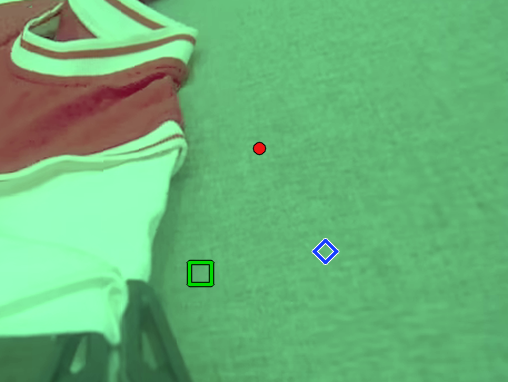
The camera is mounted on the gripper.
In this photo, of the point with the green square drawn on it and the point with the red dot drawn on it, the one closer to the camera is the point with the green square drawn on it.
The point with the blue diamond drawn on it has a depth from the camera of 15 centimetres.
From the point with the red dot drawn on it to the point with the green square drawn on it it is 5 centimetres.
